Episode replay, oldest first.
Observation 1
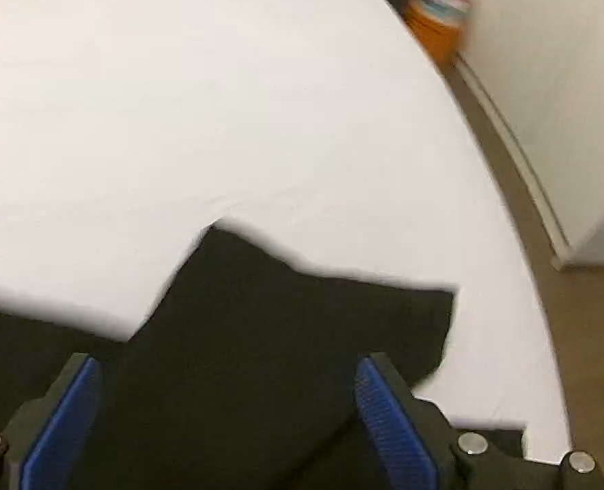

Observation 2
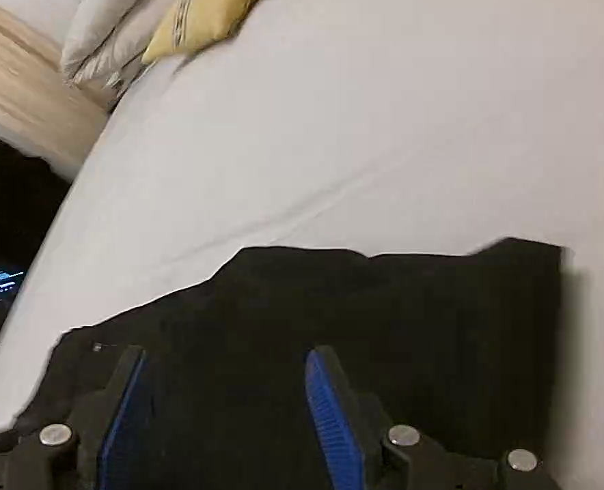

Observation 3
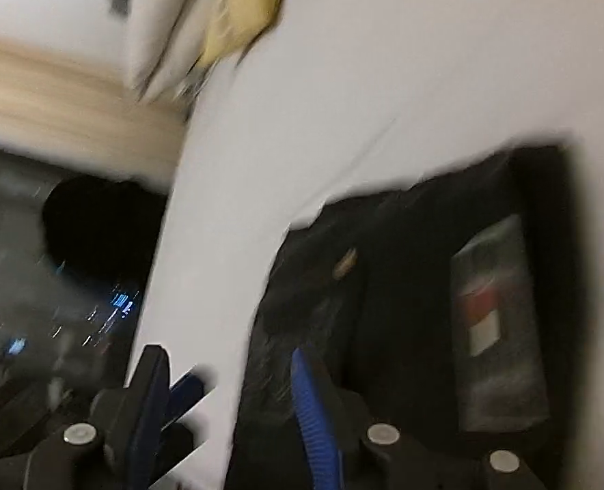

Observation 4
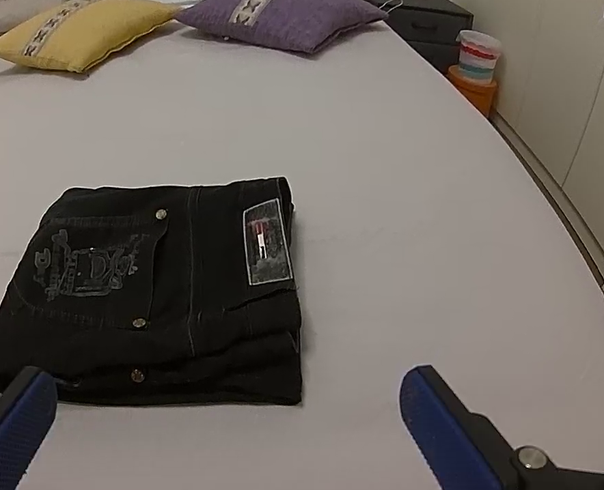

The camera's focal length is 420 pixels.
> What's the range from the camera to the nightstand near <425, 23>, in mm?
About 1568mm.
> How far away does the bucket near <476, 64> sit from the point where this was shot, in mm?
About 1570mm.
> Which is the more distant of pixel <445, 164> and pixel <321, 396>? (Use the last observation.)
Pixel <445, 164>.
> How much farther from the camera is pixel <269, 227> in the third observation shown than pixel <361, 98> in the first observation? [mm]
84mm.
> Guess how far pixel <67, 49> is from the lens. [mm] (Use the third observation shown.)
About 2385mm.
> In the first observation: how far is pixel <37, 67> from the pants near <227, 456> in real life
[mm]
About 437mm.
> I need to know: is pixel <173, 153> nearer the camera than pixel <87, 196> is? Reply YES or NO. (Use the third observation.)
NO.
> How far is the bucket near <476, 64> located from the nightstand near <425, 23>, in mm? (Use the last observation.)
About 275mm.
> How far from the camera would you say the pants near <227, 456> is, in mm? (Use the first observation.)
About 191mm.
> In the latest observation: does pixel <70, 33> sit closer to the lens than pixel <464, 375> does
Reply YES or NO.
NO.
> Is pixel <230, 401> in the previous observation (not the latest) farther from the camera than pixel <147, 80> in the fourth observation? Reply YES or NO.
NO.
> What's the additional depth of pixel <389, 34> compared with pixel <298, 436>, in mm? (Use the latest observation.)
About 801mm.
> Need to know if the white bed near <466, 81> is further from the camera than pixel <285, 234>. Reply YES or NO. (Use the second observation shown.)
NO.
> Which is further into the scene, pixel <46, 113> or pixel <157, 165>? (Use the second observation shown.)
Pixel <46, 113>.
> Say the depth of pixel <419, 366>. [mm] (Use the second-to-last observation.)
About 193mm.
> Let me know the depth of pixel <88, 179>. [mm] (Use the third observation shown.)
About 1954mm.
